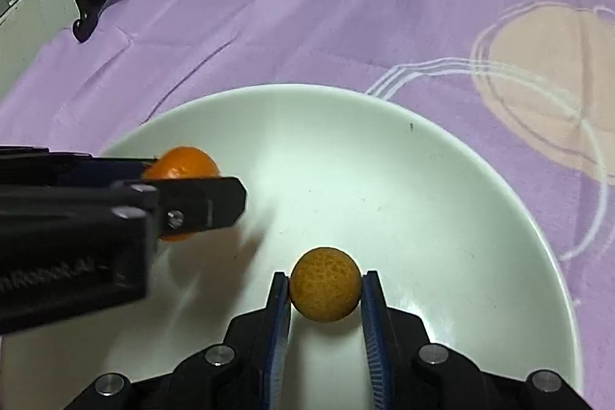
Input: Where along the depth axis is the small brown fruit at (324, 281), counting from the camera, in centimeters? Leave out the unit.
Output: 11.2
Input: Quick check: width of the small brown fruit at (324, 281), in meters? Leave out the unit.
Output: 0.022
